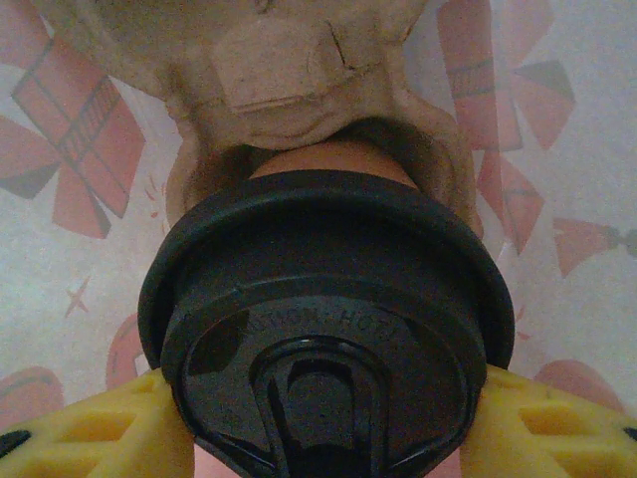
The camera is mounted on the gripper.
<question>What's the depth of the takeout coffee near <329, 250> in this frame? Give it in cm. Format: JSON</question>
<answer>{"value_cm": 6.8}</answer>
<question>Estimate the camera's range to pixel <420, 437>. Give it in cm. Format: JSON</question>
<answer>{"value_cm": 8.2}</answer>
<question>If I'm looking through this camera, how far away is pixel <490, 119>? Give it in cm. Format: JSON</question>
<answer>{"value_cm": 15.2}</answer>
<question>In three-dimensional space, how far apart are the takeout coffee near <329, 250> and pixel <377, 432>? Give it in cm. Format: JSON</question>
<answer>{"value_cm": 4.2}</answer>
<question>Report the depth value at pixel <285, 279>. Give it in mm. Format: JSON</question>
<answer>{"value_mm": 63}</answer>
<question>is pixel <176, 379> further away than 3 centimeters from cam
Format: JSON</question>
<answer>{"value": true}</answer>
